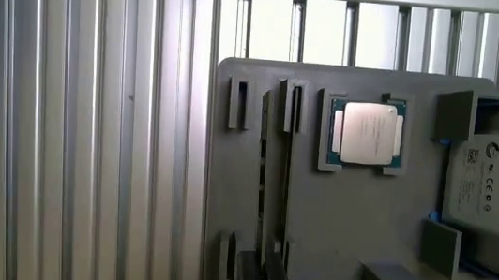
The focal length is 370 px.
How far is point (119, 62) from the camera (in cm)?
26.1
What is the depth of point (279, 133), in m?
0.263
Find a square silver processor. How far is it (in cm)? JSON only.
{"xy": [370, 140], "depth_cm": 25.3}
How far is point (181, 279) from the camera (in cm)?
27.5
